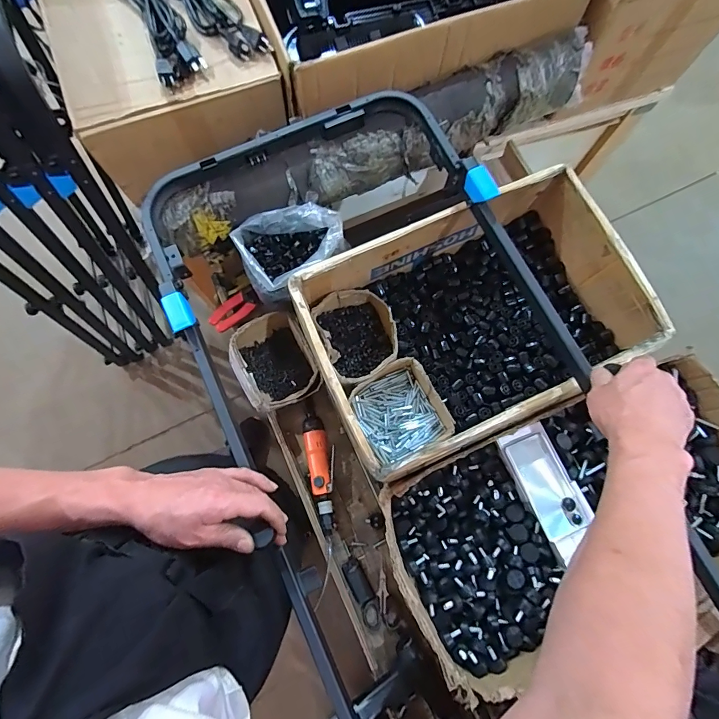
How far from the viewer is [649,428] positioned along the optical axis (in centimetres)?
38.9

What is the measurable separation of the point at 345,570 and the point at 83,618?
504mm

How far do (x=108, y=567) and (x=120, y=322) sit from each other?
3.660 ft

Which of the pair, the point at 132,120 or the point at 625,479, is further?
the point at 132,120

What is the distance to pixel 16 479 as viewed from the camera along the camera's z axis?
1.267 ft

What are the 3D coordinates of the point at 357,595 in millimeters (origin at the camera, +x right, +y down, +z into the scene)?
(-4, 420, 720)

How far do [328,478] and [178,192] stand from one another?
1.802 ft

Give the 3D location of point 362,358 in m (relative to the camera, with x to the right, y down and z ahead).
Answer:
(0.005, -0.002, 0.750)

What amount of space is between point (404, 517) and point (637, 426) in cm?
39.4

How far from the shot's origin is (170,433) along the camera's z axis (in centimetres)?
140.9

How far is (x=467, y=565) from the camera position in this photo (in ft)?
2.10

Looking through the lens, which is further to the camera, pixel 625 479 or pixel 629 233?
pixel 629 233

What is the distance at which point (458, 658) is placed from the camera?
60.4 cm

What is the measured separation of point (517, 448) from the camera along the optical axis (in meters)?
0.68

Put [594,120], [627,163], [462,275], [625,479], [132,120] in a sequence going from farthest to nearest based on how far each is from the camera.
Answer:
1. [627,163]
2. [594,120]
3. [462,275]
4. [132,120]
5. [625,479]

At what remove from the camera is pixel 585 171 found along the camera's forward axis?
1182mm

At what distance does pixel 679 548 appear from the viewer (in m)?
0.30

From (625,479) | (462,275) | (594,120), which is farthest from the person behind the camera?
(594,120)

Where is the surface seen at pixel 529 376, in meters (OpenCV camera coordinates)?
(0.302, 0.031, 0.719)

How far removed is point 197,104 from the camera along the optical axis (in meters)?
0.65

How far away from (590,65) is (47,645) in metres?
1.13

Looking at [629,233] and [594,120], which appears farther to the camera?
[629,233]

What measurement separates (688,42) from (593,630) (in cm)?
114.6
